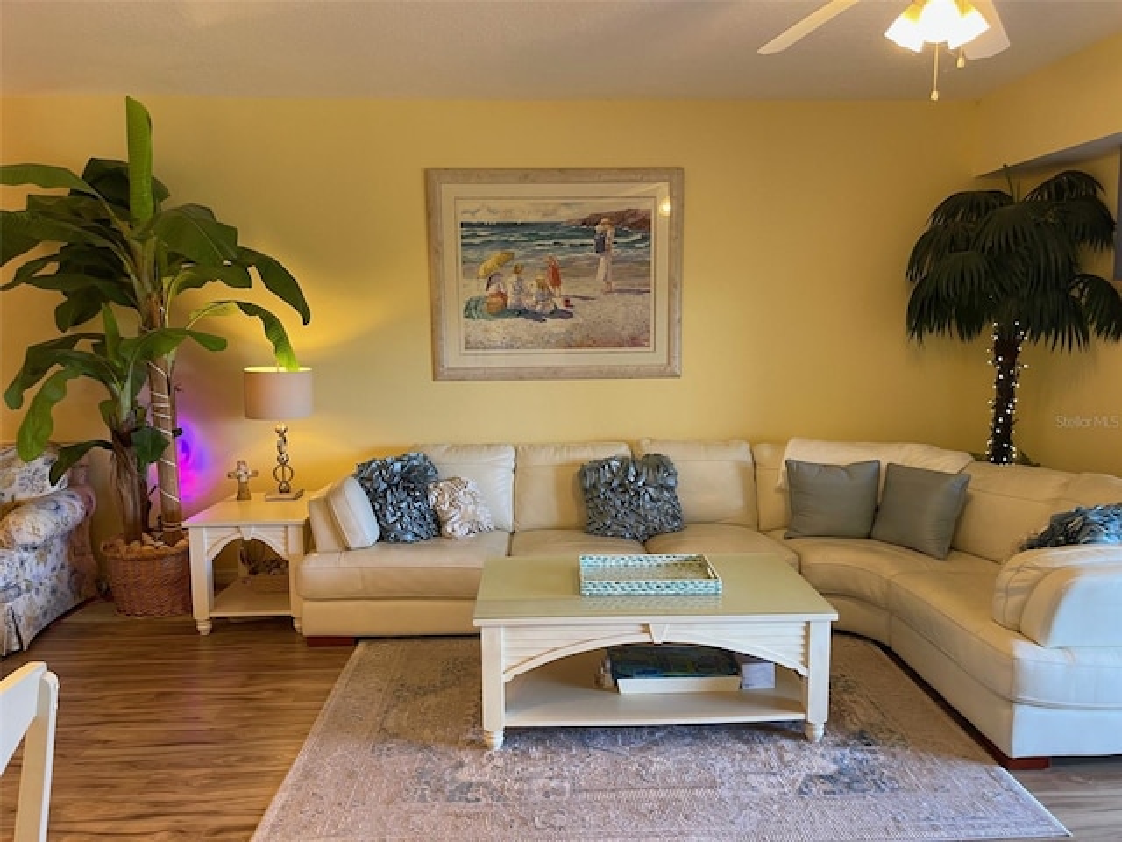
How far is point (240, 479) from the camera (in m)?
4.000
